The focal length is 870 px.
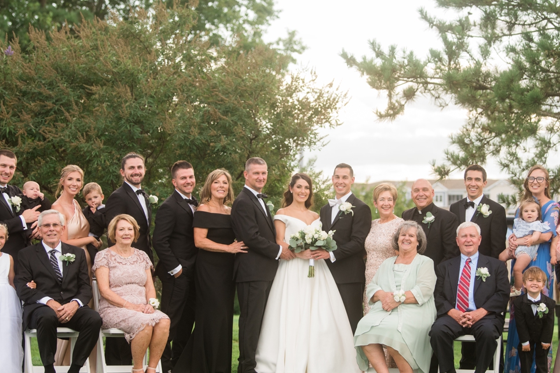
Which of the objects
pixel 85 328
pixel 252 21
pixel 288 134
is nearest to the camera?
pixel 85 328

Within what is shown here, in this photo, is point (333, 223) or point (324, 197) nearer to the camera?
point (333, 223)

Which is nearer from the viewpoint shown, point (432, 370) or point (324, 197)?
point (432, 370)

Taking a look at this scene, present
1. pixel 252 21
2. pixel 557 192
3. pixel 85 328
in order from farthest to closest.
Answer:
pixel 252 21, pixel 557 192, pixel 85 328

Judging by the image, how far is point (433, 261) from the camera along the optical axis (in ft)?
26.3

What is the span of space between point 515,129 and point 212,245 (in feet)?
14.6

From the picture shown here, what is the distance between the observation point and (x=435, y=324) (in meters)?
7.58

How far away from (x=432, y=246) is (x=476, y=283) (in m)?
0.71

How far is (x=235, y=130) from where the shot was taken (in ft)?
40.7

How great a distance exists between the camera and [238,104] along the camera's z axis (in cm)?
1250

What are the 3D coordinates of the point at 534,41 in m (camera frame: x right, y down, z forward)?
(3.13, -1.78, 10.62)

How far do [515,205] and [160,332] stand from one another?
6.12 meters

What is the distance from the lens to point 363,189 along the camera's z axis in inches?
1594

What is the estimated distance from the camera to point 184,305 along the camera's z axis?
834 cm

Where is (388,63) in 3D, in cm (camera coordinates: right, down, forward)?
(145, -164, 1158)

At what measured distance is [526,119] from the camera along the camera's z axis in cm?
1057

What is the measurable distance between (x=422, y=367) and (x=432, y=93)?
5.06 meters

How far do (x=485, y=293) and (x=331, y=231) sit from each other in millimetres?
1529

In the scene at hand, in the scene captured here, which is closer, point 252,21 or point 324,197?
point 324,197

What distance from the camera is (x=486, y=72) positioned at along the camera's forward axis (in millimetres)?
11190

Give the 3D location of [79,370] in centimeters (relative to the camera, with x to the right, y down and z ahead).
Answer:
(-173, 160, 752)

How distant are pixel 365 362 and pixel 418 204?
1.60 metres

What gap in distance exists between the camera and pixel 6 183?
8.11m
